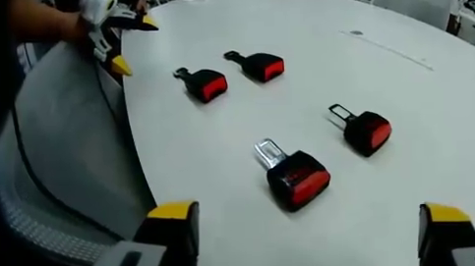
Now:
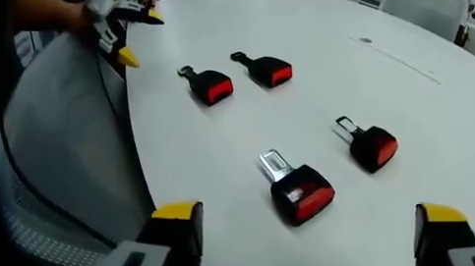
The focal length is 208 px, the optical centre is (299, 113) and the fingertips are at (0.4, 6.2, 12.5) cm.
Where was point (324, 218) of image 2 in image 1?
[321, 202]
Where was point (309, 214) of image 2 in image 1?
[305, 198]
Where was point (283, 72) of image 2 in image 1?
[275, 66]
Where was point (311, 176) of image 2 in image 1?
[306, 161]
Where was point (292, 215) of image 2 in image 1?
[288, 200]
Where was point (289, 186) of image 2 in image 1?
[285, 172]
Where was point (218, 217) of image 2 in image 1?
[216, 210]
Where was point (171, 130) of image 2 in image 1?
[169, 128]
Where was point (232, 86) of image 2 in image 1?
[226, 83]
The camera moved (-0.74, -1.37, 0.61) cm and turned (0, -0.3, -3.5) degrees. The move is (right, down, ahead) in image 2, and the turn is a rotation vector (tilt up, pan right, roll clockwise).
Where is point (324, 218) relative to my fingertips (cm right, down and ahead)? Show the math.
Same point in image 1: (321, 202)
Lens distortion: too large to triangulate
Depth by eye ≈ 18.7 cm
Right of the camera ≈ 2.5 cm
Down from the camera ≈ 10.4 cm
From the fingertips = (right, down, depth) - fingertips = (2.5, 10.4, 18.7) - (0.4, 6.2, 12.5) = (2.1, 4.2, 6.2) cm
If I closed now, would that point be between the fingertips? no
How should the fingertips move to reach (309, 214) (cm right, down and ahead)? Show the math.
Same point in image 1: (305, 198)
Lens distortion: too large to triangulate
Depth by eye ≈ 17.7 cm
Right of the camera ≈ 0.9 cm
Down from the camera ≈ 9.3 cm
From the fingertips = (right, down, depth) - fingertips = (0.9, 9.3, 17.7) - (0.4, 6.2, 12.5) = (0.5, 3.1, 5.2) cm
If I closed now, would that point be between the fingertips? no
